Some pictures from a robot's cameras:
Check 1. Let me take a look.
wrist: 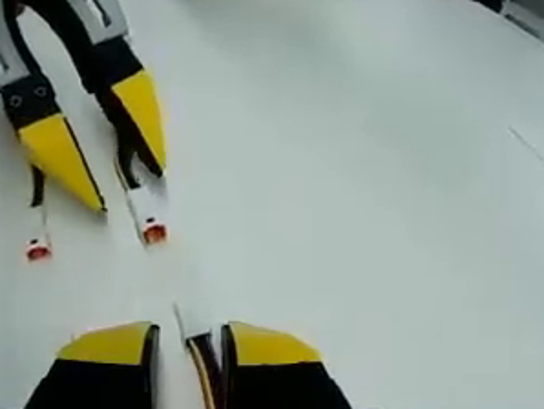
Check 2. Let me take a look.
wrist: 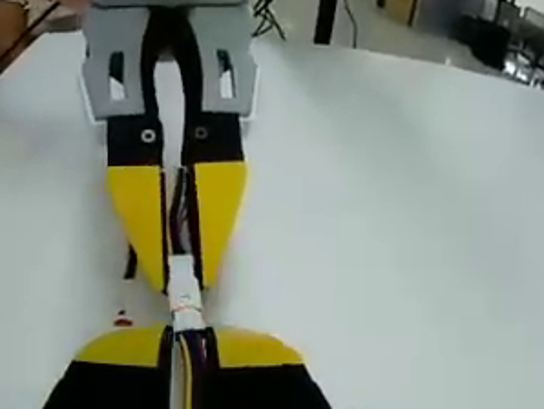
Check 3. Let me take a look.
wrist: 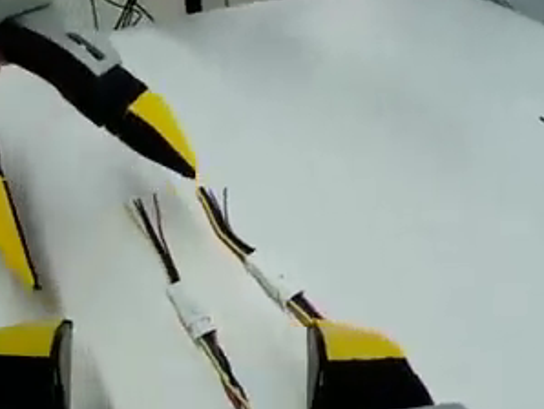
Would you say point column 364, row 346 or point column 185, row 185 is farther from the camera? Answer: point column 185, row 185
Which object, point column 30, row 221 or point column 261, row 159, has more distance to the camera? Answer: point column 261, row 159
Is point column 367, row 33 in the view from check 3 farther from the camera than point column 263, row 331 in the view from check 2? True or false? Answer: true
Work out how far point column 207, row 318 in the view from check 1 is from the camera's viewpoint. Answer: 14.5 cm
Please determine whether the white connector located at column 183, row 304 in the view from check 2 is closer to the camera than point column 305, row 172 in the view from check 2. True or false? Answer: true
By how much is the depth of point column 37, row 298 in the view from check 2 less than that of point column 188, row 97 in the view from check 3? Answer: 16.9 cm
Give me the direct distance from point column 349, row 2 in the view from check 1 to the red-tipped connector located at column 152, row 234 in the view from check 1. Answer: 50.3 cm
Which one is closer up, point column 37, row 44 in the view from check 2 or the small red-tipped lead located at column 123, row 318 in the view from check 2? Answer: the small red-tipped lead located at column 123, row 318 in the view from check 2
